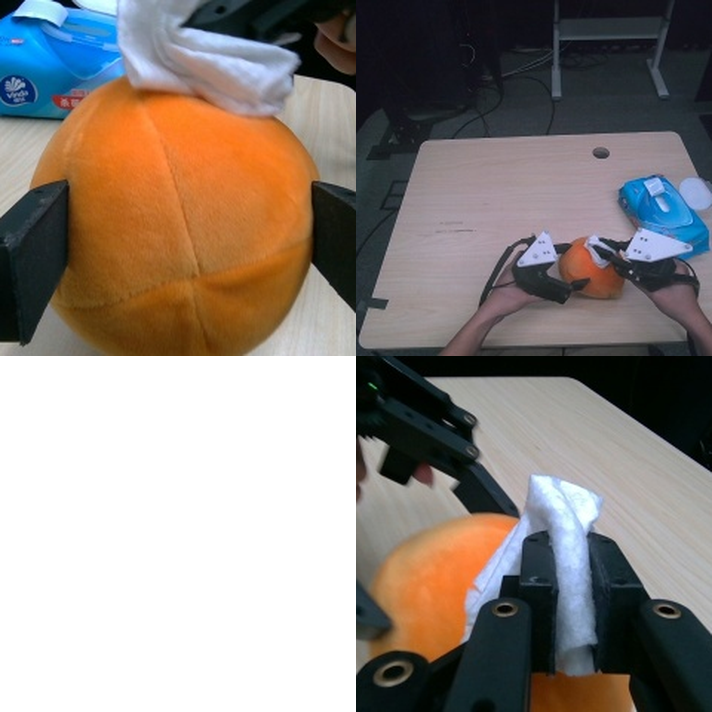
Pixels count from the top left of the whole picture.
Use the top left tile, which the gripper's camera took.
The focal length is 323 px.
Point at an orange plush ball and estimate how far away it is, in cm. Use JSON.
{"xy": [180, 223], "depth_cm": 7.5}
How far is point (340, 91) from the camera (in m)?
0.378
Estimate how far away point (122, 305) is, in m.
0.077
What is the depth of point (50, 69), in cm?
27.0
